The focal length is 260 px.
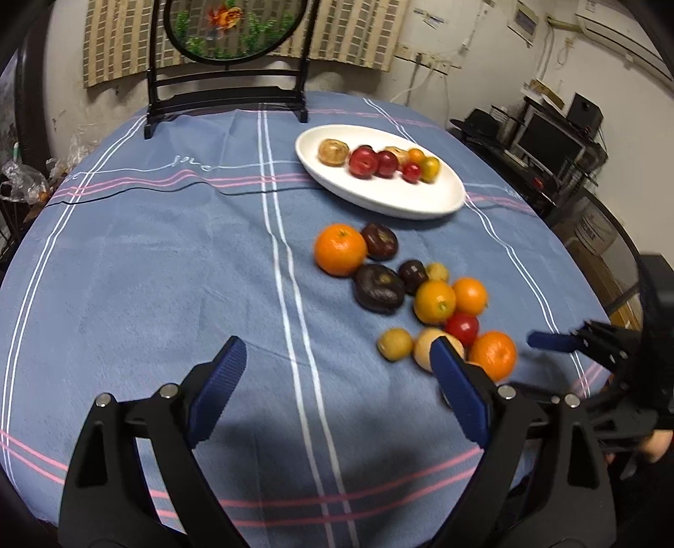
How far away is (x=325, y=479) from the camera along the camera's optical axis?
0.12m

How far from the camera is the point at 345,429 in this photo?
14.4 centimetres

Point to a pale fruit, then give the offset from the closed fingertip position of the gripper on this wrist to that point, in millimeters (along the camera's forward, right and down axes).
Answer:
[423,344], offset (40, 62, 19)

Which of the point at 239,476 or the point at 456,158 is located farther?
the point at 456,158

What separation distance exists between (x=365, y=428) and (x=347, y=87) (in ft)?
4.34

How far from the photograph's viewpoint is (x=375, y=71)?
98.9cm

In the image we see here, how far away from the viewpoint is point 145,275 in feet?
0.61

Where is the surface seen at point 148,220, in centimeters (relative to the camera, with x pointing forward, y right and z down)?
(22.3, -20.4, -5.2)

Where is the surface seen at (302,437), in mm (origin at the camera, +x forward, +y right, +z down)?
(135, -21, 105)

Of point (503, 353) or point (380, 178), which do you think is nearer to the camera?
point (503, 353)

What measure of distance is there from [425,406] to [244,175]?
1.065ft

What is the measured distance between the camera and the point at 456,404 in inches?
3.19

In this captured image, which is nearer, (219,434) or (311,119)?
(219,434)

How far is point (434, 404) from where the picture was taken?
0.537ft

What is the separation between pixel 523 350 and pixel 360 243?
205 millimetres

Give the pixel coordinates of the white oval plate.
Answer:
[421, 202]

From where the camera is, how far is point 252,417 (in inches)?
5.41

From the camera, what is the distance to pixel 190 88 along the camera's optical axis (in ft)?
2.69

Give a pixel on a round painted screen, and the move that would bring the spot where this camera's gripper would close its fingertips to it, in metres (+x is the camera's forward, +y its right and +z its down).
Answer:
(227, 97), offset (0.311, -0.239, -0.409)

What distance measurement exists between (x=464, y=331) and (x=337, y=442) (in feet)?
0.42
